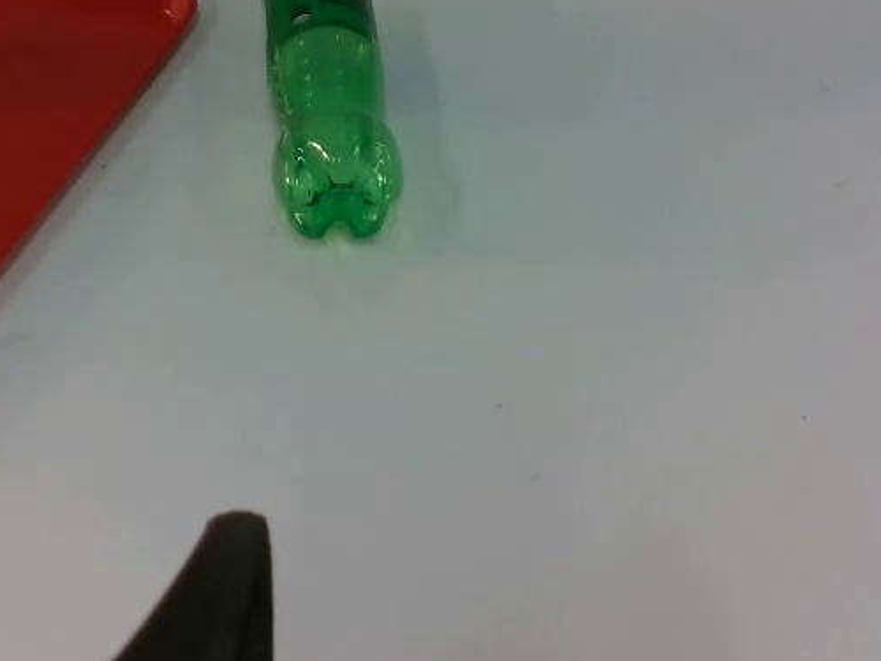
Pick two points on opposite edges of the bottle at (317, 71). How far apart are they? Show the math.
Actual size ≈ 5.5 cm
Edge pixels: (270, 74), (382, 68)
Size in pixels = √((382 - 270)² + (74 - 68)²) = 112 px
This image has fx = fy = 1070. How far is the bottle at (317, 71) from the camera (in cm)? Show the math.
Distance = focal length · actual size / size in pixels = 1070 · 5.5 / 112 = 52.5 cm
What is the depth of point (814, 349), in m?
0.461
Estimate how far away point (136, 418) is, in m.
0.453
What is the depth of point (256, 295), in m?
0.494
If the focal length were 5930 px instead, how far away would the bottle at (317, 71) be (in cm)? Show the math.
Distance = focal length · actual size / size in pixels = 5930 · 5.5 / 112 = 291.2 cm
